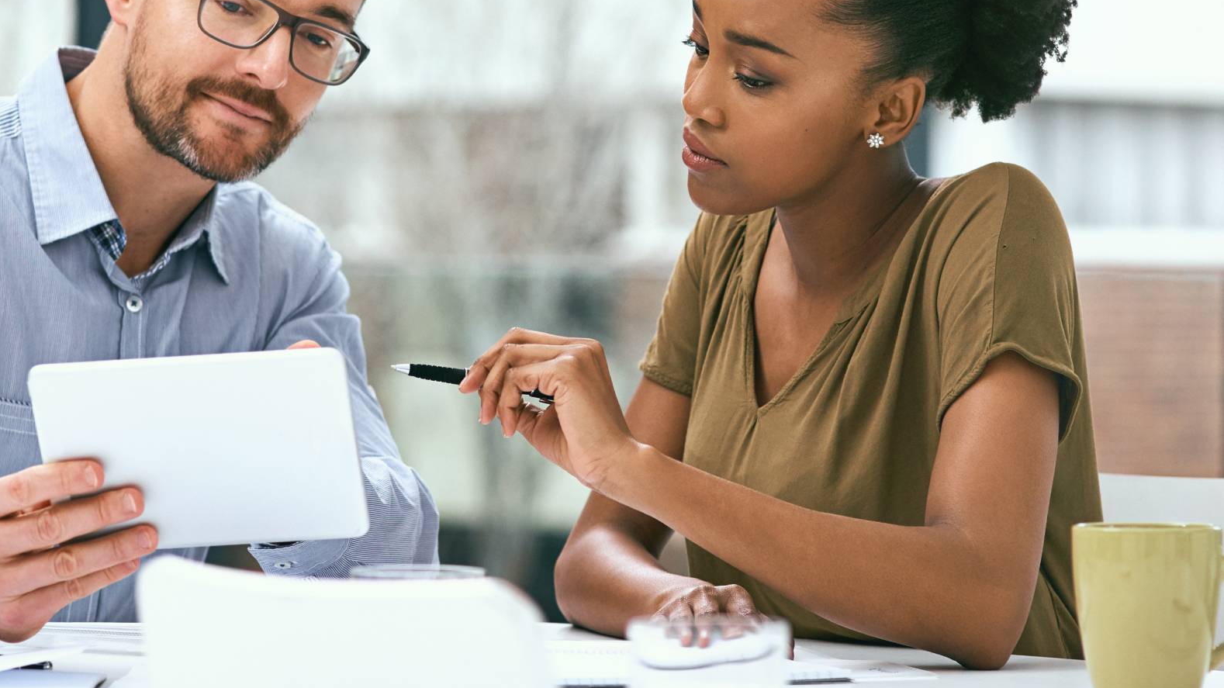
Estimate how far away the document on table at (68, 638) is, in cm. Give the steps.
Edges: (8, 646), (143, 652)
Actual span ≈ 8.5 cm
Span in pixels = sqrt((143 - 8)^2 + (652 - 646)^2) = 135 px
Focal length ≈ 3620 px
Distance = focal length * actual span / span in pixels = 3620 * 8.5 / 135 = 227.9 cm
